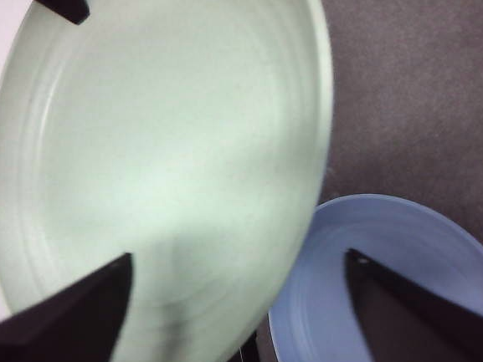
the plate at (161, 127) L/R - left
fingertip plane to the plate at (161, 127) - 2 in
